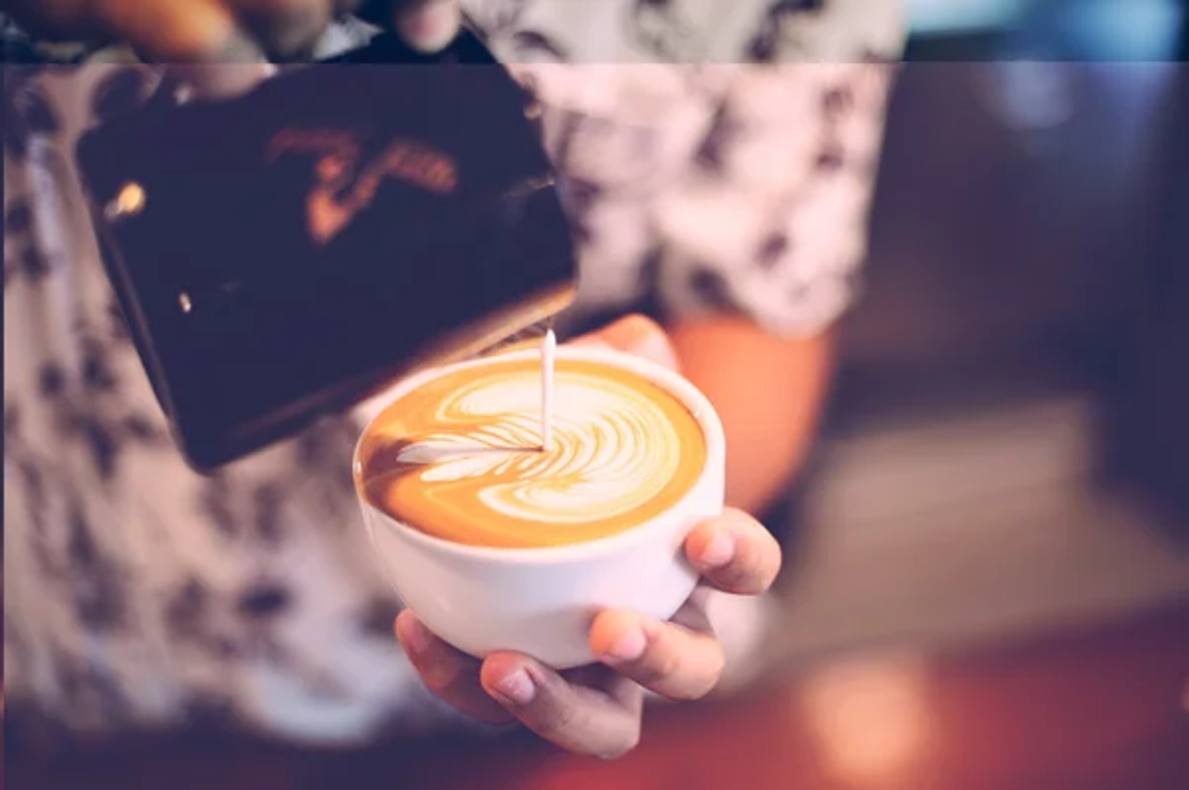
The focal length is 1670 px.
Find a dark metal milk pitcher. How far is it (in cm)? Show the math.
Location: (324, 236)
Edge pixels: (121, 307), (545, 161)
Apparent size = √((545 − 121)² + (307 − 161)²) = 448 px
True size ≈ 12.0 cm
Distance = focal length × true size / apparent size = 1670 × 12.0 / 448 = 44.7 cm
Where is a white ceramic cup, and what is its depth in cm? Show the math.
Location: (551, 573)
Edge pixels: (405, 604), (722, 486)
Apparent size = √((722 − 405)² + (604 − 486)²) = 338 px
True size ≈ 8.9 cm
Distance = focal length × true size / apparent size = 1670 × 8.9 / 338 = 44.0 cm
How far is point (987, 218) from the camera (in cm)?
52.7
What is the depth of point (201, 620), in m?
0.546
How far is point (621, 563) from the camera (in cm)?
43.3
